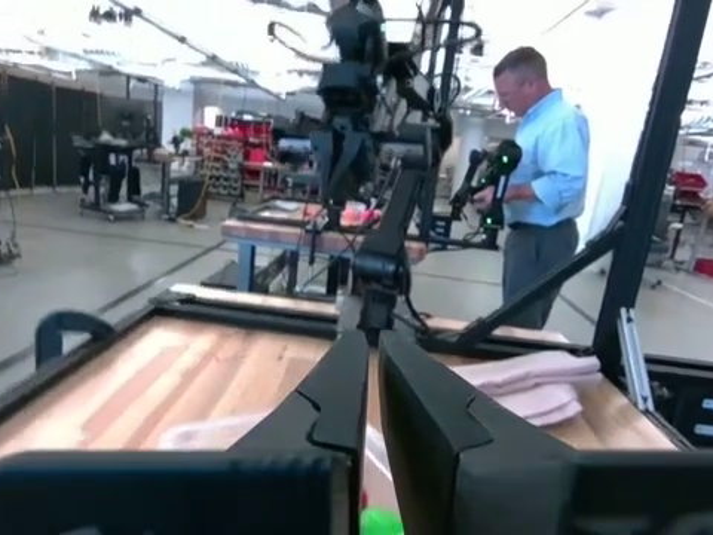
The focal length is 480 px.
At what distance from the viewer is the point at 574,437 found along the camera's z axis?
0.570m

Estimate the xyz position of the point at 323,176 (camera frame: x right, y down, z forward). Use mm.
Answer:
(-39, -105, 553)

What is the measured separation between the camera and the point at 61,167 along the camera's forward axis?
5.064 metres

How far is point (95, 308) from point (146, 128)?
2626 mm

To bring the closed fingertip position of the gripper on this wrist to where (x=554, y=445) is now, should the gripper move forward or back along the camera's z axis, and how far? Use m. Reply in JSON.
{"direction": "back", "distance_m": 0.050}

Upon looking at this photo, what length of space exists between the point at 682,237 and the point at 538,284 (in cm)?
552.6

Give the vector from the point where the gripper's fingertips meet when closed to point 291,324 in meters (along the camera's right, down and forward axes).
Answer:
(-0.112, 0.074, 0.679)

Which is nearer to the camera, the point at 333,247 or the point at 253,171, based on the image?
the point at 333,247

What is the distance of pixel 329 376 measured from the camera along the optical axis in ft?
0.261

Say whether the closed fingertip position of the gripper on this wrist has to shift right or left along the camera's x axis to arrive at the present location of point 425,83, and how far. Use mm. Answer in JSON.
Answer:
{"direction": "right", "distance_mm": 70}

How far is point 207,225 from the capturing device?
5.309 m

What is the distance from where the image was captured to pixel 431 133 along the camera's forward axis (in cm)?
54.6

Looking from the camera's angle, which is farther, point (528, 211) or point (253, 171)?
point (253, 171)

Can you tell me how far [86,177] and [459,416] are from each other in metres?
5.962

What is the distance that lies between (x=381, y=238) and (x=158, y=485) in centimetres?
73.2

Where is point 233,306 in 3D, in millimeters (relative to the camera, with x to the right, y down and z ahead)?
(-217, 70, 842)

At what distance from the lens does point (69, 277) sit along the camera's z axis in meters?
3.653

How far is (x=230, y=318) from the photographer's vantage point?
79.2cm

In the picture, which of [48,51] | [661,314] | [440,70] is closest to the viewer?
[440,70]

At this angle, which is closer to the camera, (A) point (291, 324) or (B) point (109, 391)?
(B) point (109, 391)

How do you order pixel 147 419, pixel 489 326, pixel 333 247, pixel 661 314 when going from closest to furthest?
1. pixel 147 419
2. pixel 489 326
3. pixel 333 247
4. pixel 661 314

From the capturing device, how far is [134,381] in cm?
56.9

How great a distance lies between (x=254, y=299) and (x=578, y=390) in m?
0.569

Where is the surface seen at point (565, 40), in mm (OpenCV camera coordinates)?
(1937, -2107, 4544)

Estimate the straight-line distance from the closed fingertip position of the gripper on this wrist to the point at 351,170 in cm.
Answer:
46.4

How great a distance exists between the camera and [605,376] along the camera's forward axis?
761mm

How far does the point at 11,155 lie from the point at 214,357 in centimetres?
537.1
